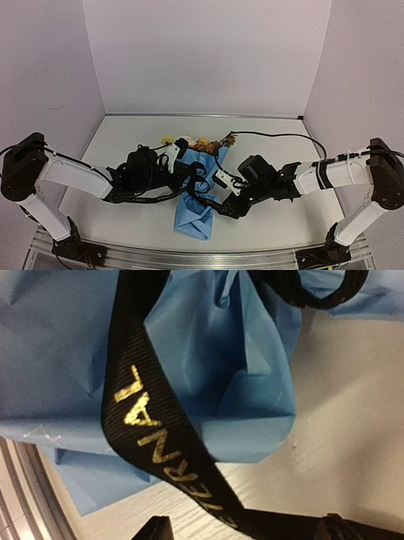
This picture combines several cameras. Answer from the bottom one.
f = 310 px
Teleop question: on the wrist feed, do I drive up or down to aim at the long flat black ribbon near (138,403)? Use a full sentence. -> To aim directly at the long flat black ribbon near (138,403), the end effector must shift, in its own camera frame, up.
Along the approach vector, what's the offset from the TCP to the long flat black ribbon near (138,403) in centimetres? Use a full sentence. -> Moving straight along its axis, the tool tip reaches the level of the long flat black ribbon near (138,403) after 0.5 cm.
From the jaws, how far left or right is the long flat black ribbon near (138,403) in centimetres? Use a full sentence. -> Measured sideways from the fingers, the position of the long flat black ribbon near (138,403) is 3.0 cm to the left.
